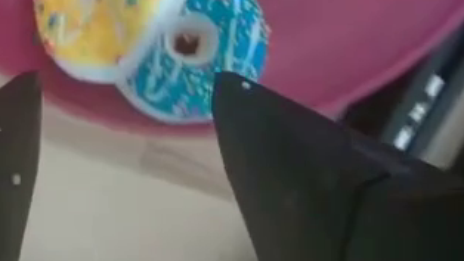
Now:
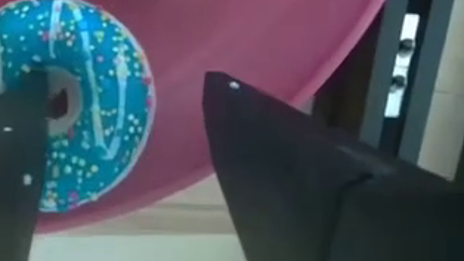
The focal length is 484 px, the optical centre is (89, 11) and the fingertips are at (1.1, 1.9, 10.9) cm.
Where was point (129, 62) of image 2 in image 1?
[261, 30]
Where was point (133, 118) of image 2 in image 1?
[254, 71]
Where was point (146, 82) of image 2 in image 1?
[266, 48]
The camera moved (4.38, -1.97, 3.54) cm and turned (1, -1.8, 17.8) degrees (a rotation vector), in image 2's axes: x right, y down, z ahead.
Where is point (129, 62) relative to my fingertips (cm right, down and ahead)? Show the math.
In image 1: (261, 30)
Lens distortion: small
Corrected for the turn = (261, 30) rotated by (-1, 1.8, -17.8) degrees = (277, -18)
Parallax in x = 277 - 129 = 148 px
Pixels from centre = 277 - 89 = 188 px
Depth = (focal length * move right - pixels from centre * move ahead) / parallax = (484 * 4.38 - 188 * 3.54) / 148 = (2119.92 - 665.52) / 148 = 1454.4 / 148 = 9.8 cm
Right of the camera = (x - centre x) * depth / focal length = (129 - 89) * 9.8 / 484 = 0.8 cm
Down from the camera = (y - centre y) * depth / focal length = (62 - 11) * 9.8 / 484 = 1.0 cm
Offset = (right, down, depth) - fingertips = (0.8, 1.0, 9.8) - (1.1, 1.9, 10.9) = (-0.3, -0.9, -1.1) cm
Is that point where the fingertips would close? maybe
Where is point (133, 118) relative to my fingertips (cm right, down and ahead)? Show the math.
In image 1: (254, 71)
Lens distortion: small
Corrected for the turn = (254, 71) rotated by (-1, 1.8, -17.8) degrees = (283, 24)
Parallax in x = 283 - 133 = 150 px
Pixels from centre = 283 - 89 = 194 px
Depth = (focal length * move right - pixels from centre * move ahead) / parallax = (484 * 4.38 - 194 * 3.54) / 150 = (2119.92 - 686.76) / 150 = 1433.16 / 150 = 9.6 cm
Right of the camera = (x - centre x) * depth / focal length = (133 - 89) * 9.6 / 484 = 0.9 cm
Down from the camera = (y - centre y) * depth / focal length = (118 - 11) * 9.6 / 484 = 2.1 cm
Offset = (right, down, depth) - fingertips = (0.9, 2.1, 9.6) - (1.1, 1.9, 10.9) = (-0.2, 0.2, -1.3) cm
Is that point where the fingertips would close? yes
